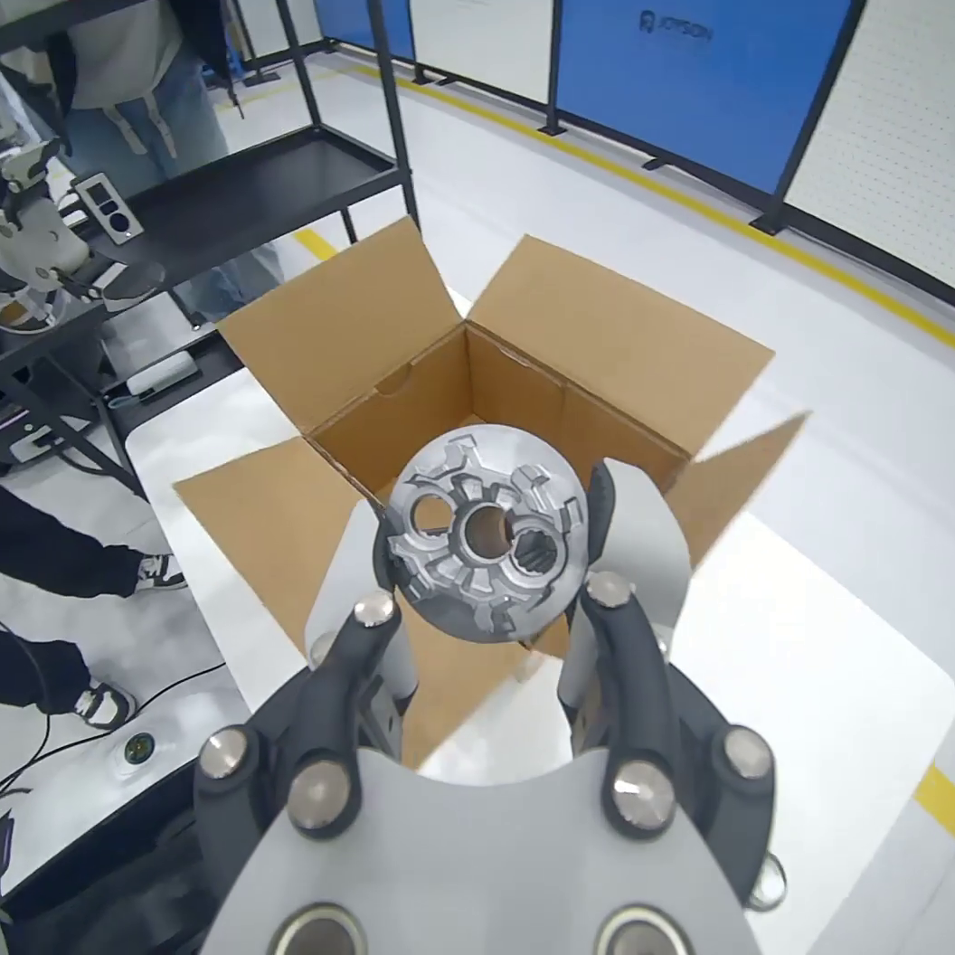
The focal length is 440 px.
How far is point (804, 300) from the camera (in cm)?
172.5
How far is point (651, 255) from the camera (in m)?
1.877
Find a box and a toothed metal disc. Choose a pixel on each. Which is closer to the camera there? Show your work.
Box: pixel (364, 349), depth ~ 45.2 cm
Toothed metal disc: pixel (501, 565), depth ~ 9.9 cm
Compare the depths: 9.9 < 45.2
Answer: toothed metal disc
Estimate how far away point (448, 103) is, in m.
2.766
